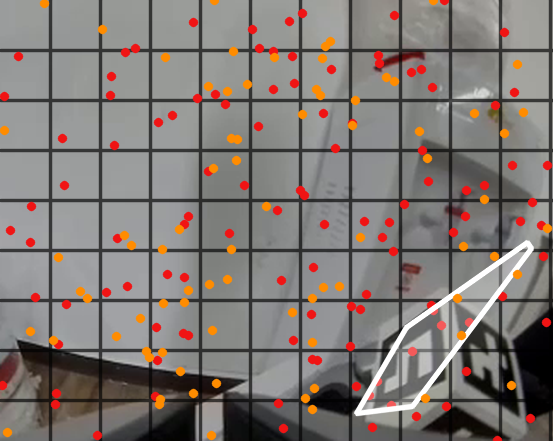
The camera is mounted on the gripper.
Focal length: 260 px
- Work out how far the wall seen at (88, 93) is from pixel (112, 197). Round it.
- Close to 23cm.
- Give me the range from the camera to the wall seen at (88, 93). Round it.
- It's 43cm away.
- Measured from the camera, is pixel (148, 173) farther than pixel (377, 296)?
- yes
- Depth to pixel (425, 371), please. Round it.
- Looks like 11cm.
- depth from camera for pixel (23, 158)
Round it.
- I'd say 42cm.
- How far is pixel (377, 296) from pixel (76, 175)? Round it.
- Straight line: 63cm.
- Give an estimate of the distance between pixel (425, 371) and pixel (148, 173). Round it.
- They're about 54cm apart.
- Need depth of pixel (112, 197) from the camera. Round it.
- The depth is 49cm.
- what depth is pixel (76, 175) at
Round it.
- Approximately 46cm.
